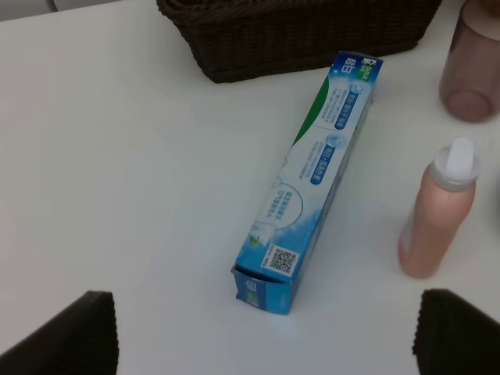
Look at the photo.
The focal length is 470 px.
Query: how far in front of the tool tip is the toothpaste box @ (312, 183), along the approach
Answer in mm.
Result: 221 mm
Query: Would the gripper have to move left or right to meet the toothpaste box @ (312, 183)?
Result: right
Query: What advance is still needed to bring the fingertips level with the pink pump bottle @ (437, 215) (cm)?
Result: 16.6 cm
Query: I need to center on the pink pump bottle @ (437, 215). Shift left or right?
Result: right
